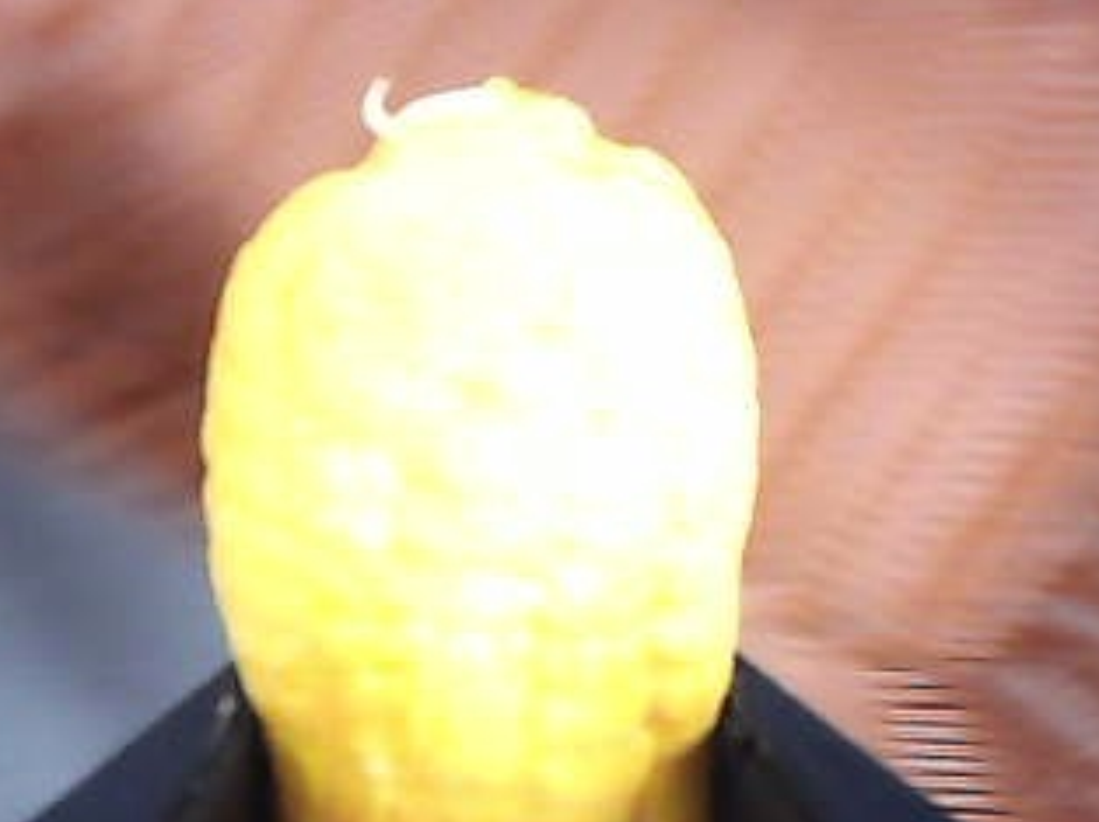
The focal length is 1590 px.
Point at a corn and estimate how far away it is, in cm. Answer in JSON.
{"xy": [481, 390], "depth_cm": 10.4}
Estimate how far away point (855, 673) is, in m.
0.322
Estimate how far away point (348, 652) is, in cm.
10.9
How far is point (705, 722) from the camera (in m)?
0.116
